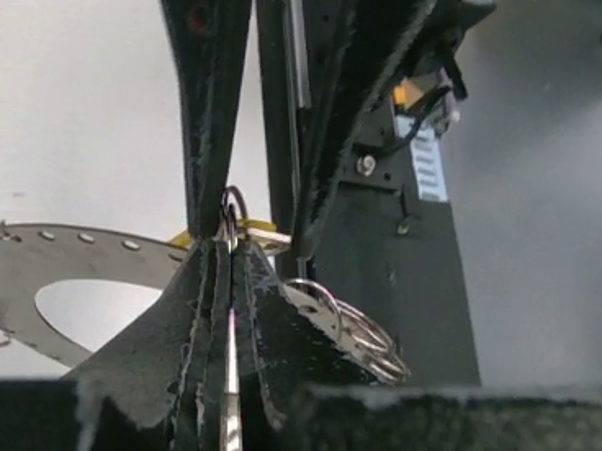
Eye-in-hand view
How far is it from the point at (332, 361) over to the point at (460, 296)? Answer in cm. That's roughly 48.0 cm.
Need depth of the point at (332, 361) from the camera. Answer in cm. Looks like 8.6 cm.
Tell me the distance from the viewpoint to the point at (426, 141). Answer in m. Around 0.598 m.
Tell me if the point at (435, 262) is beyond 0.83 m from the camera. nope
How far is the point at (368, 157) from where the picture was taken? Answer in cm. Depth: 54.8 cm.
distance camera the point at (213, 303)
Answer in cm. I'd say 10.6 cm.
